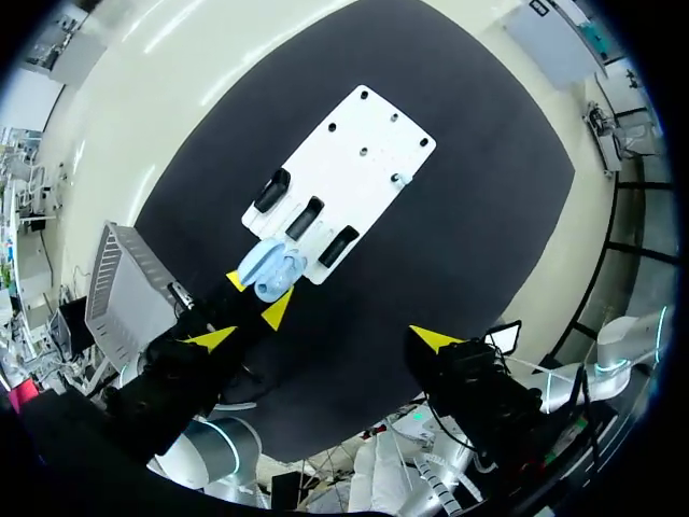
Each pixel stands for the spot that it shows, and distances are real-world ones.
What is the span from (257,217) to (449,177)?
0.307 m

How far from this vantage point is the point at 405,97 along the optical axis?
0.993 feet

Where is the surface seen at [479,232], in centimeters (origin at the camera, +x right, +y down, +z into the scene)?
(25.1, -3.3, 32.8)

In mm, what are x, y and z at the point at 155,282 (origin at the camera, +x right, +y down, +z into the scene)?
(-291, 52, 293)

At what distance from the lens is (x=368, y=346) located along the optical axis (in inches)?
13.89

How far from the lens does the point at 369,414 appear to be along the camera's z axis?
1.225 feet

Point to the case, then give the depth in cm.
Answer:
[269, 266], 17.5 cm

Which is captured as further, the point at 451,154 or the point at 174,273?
the point at 174,273

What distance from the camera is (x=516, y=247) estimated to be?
0.329 meters

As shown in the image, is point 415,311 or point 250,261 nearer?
point 250,261

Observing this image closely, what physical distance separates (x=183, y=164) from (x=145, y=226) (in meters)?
0.147

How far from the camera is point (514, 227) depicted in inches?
12.78

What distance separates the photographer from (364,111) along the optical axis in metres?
0.305

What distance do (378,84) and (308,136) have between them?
155 millimetres

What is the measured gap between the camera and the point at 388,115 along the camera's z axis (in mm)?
305

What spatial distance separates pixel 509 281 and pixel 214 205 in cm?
54.7

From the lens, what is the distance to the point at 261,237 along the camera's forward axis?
0.330 metres

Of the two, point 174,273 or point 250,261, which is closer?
point 250,261
